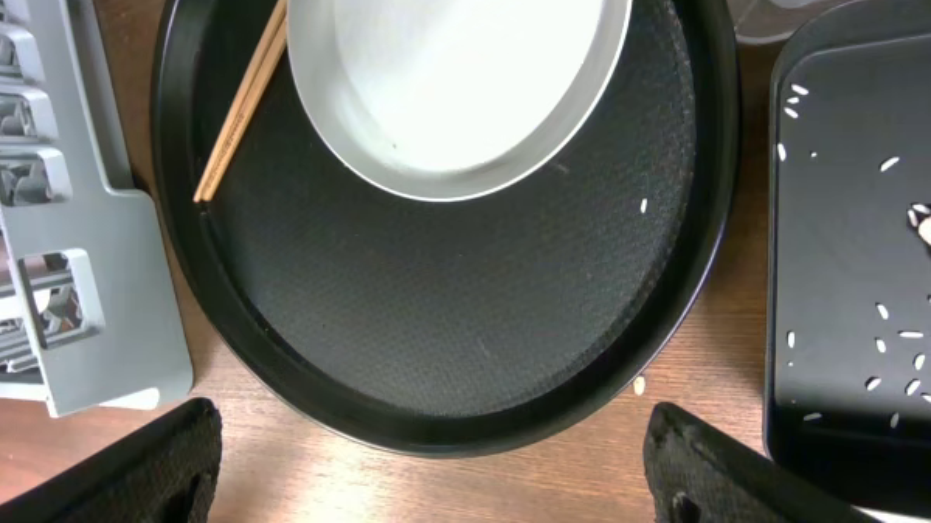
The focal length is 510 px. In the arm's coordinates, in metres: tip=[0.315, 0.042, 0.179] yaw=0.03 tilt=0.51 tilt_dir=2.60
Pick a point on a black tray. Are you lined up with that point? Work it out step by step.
Black tray: pixel (446, 326)
Going straight down, the gripper lands at: (584, 257)
Offset right in the image: about -0.080 m
Offset up in the image: about -0.050 m
Image right, in the arm's axes = (cos(yaw), sin(yaw)) = (cos(0.03), sin(0.03)) = (1.000, 0.030)
Image up, in the arm's axes = (-sin(yaw), cos(yaw)) = (-0.030, 1.000)
Move = offset right * image right + offset up * image up = -0.080 * (1.000, 0.030) + (-0.050) * (-0.030, 1.000) = (-0.079, -0.052) m
New position = tip + move = (0.315, 0.042) + (-0.079, -0.052) = (0.236, -0.010) m
Length of the move = sqrt((-0.079)^2 + (-0.052)^2) = 0.095 m
Lined up (within 0.02 m)? 0.095 >= 0.02, so no
